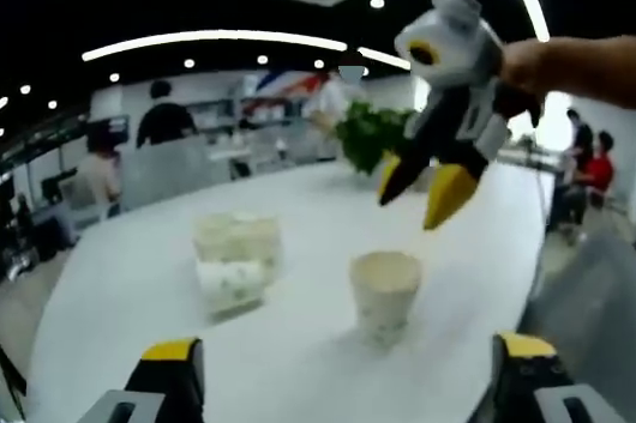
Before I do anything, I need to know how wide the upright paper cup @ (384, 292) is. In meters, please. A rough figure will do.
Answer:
0.06 meters
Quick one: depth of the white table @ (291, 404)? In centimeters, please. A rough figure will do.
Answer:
19 centimeters
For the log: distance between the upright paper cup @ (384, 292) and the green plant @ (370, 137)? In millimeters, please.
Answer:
642 millimeters
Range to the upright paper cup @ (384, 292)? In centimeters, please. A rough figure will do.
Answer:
21 centimeters
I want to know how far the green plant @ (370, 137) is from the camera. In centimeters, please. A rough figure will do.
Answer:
75 centimeters
